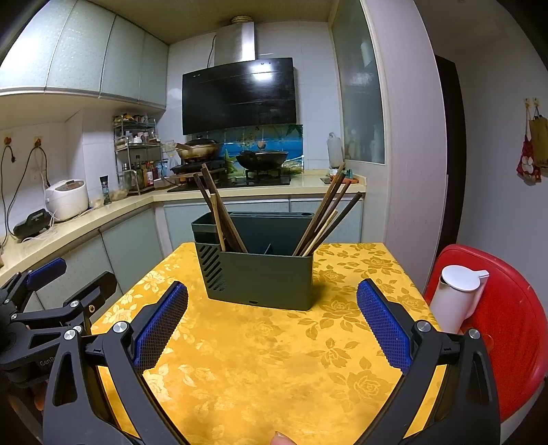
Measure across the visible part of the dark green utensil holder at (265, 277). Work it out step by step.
True size: about 17.6 cm
Edges: (252, 212), (252, 305)
Size in the image = 305 - 212 = 93 px
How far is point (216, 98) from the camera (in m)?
1.281
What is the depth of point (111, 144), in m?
1.076
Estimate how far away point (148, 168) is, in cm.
136.0
